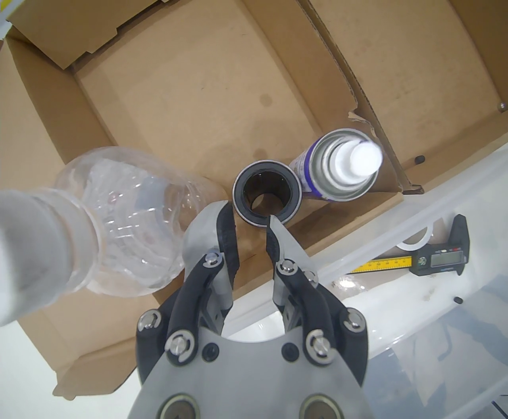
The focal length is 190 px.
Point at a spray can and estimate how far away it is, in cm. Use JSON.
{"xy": [339, 168], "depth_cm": 10.2}
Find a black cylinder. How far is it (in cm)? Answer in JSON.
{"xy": [267, 188], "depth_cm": 18.8}
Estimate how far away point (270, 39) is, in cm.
18.6
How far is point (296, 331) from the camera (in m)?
0.065
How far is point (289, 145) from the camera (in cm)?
20.3
